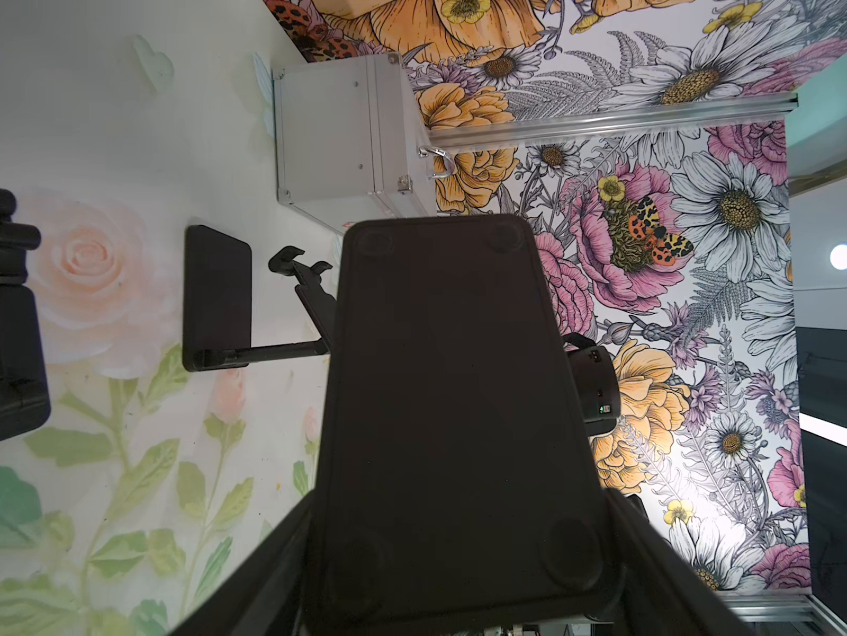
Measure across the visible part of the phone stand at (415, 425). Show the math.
Physical size ≈ 6.8 cm
Edges: (322, 425), (586, 425)
Apparent size = 586 - 322 = 264 px
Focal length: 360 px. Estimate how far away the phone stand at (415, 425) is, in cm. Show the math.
Distance from the camera = focal length · physical size / apparent size = 360 · 6.8 / 264 = 9.3 cm
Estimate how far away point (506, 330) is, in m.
0.105
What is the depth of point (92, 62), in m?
0.230
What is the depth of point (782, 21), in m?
0.570
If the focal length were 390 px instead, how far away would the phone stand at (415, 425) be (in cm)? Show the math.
Distance from the camera = focal length · physical size / apparent size = 390 · 6.8 / 264 = 10.0 cm
